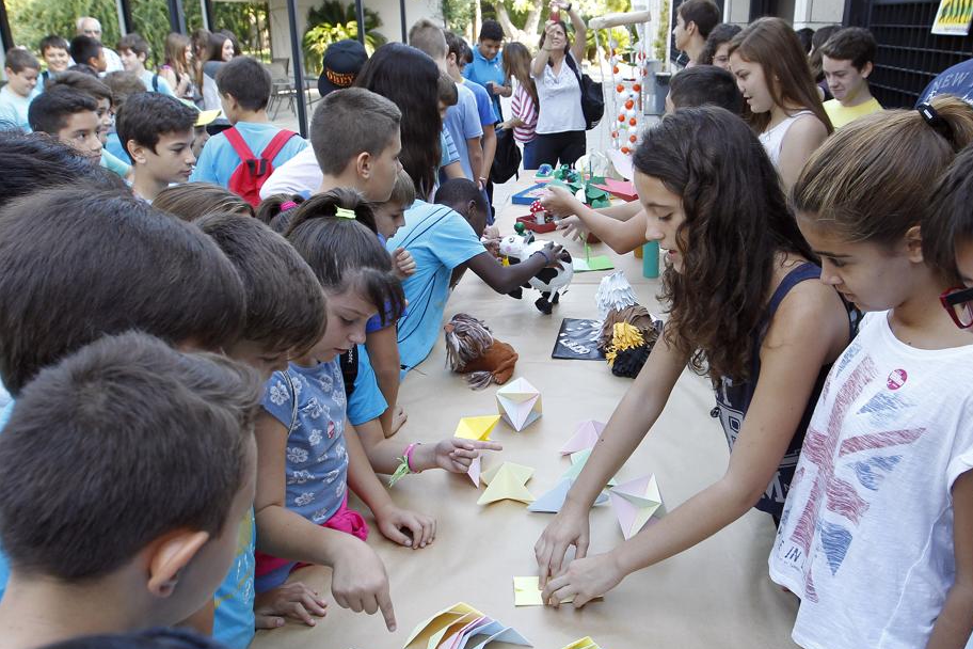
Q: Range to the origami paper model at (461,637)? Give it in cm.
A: 118.6 centimeters.
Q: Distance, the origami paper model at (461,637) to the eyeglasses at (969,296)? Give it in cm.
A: 73.8 centimeters.
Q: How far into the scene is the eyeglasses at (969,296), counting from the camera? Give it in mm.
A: 875 millimeters.
